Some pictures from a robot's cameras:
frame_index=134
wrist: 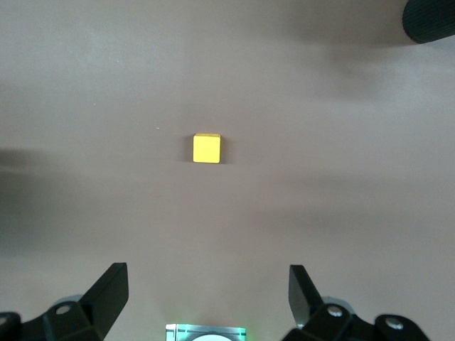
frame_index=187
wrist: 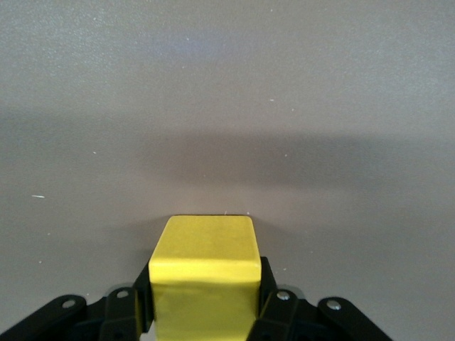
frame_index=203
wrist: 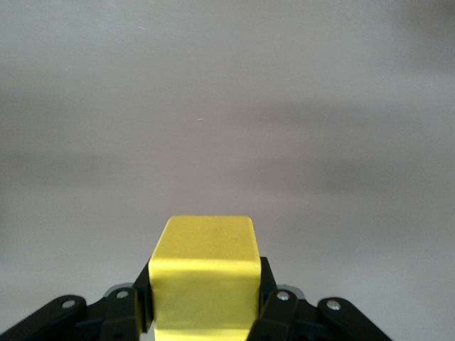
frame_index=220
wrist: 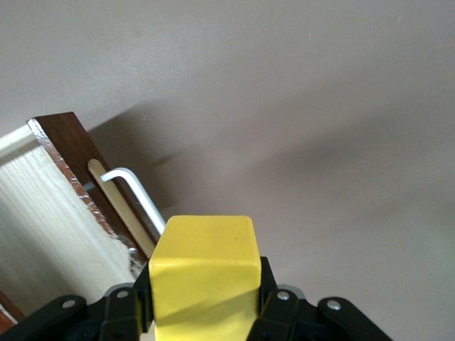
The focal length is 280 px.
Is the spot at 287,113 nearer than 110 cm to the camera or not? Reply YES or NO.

YES

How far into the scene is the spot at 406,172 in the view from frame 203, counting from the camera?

46.5 cm

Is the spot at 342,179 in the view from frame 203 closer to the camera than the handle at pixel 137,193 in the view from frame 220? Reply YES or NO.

NO

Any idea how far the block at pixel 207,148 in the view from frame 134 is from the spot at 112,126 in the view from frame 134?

20.4 cm

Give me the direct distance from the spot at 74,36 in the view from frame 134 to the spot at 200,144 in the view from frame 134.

31.2 cm

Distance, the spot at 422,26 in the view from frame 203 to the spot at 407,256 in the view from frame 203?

41.2 cm

